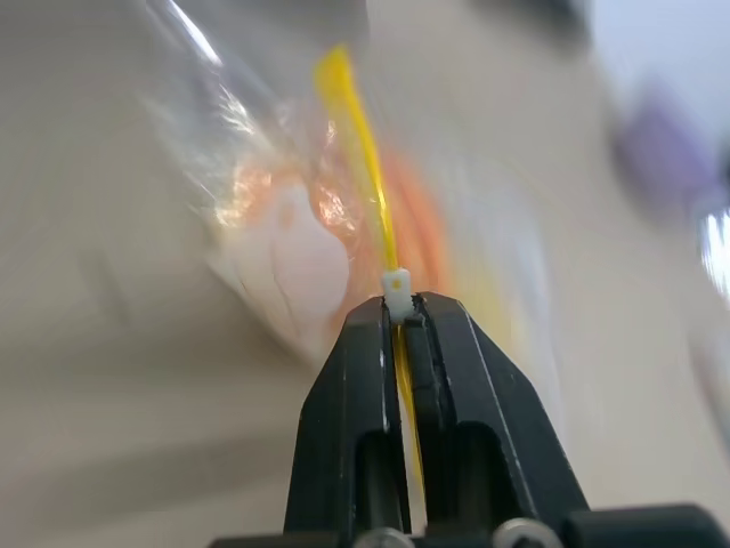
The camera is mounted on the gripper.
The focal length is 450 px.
Input: From this vantage point, how far off is the point at (462, 338)?
Output: 0.074 m
Input: How far is the point at (199, 299) from me, looking through this camera?
Output: 0.120 m
Input: Tell me the distance between the point at (306, 247) and the point at (53, 489).
Output: 0.077 m
Input: Tell me the distance from the viewpoint to the point at (134, 480).
Output: 0.096 m
Input: Could you estimate how far the point at (333, 288) is from the camera?
Output: 0.125 m
Input: Which one is more distant from the lens: the point at (53, 489) or the point at (306, 247)?
Output: the point at (306, 247)
Input: what's the real distance the point at (134, 480) to the point at (543, 448)
Output: 0.084 m
